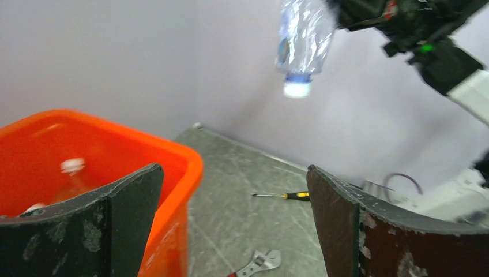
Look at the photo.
find the forward offset of the blue-capped bottle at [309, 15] from the fingertips along the gripper's axis
(Unit: centimeters) Round it.
Approximately 20 centimeters.
left or right of the jaws: the blue-capped bottle
Right.
